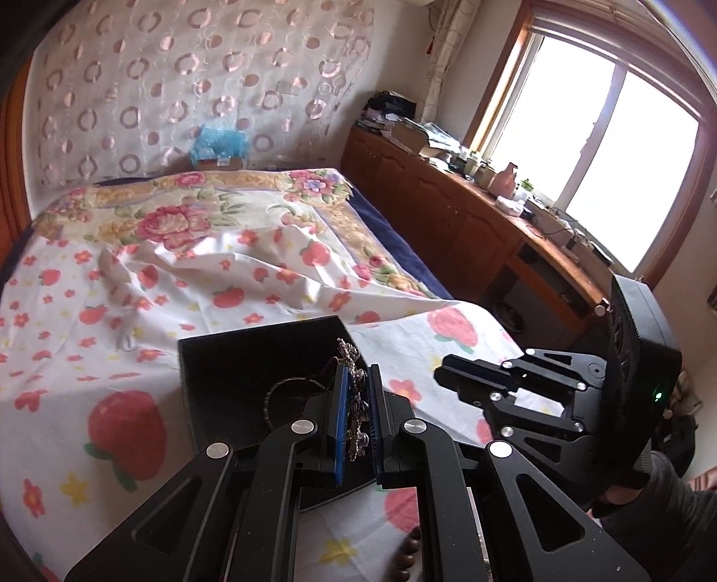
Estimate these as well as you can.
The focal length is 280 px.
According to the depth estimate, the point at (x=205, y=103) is 117 cm from the camera.
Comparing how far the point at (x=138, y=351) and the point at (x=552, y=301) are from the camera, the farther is the point at (x=552, y=301).
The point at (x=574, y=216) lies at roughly 121 cm from the camera.
